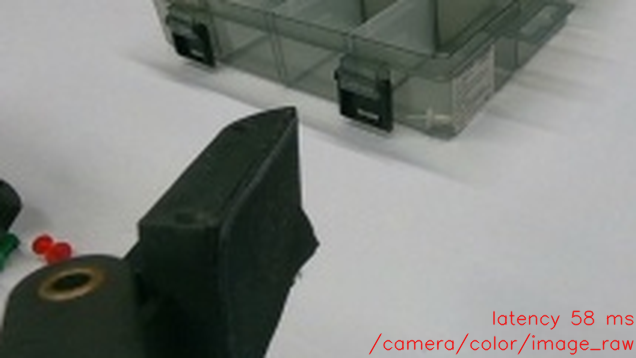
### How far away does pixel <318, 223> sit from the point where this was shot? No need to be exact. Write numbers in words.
ten inches

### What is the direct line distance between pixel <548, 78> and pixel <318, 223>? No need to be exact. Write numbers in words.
five inches

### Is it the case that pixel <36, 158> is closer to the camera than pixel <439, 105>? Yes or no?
no

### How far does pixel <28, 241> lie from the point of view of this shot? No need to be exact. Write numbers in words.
eleven inches

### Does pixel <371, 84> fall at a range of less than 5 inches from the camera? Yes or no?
no

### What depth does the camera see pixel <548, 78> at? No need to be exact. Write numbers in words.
twelve inches

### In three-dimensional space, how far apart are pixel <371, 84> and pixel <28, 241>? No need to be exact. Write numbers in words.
six inches

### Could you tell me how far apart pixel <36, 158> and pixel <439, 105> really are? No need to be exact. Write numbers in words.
seven inches

